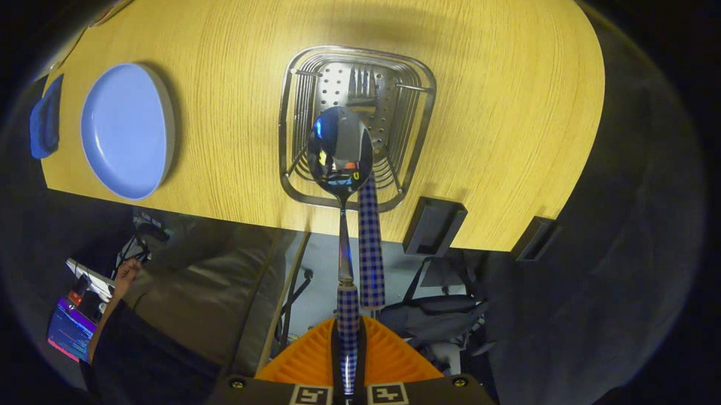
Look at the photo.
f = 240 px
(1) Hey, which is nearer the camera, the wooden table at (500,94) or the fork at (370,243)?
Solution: the fork
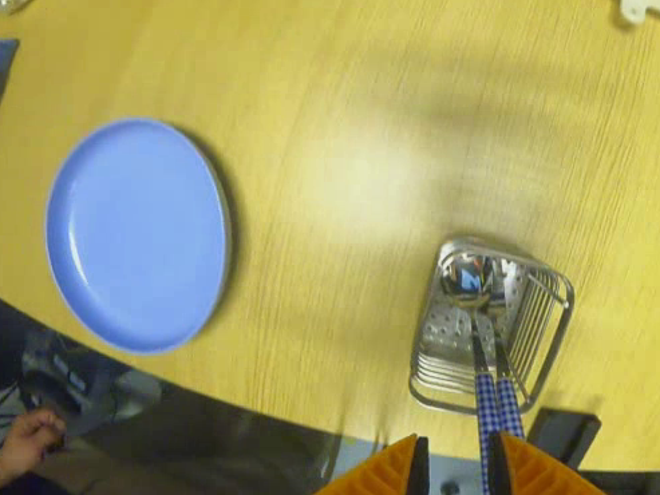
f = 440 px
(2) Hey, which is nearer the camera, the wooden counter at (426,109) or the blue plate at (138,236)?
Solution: the wooden counter
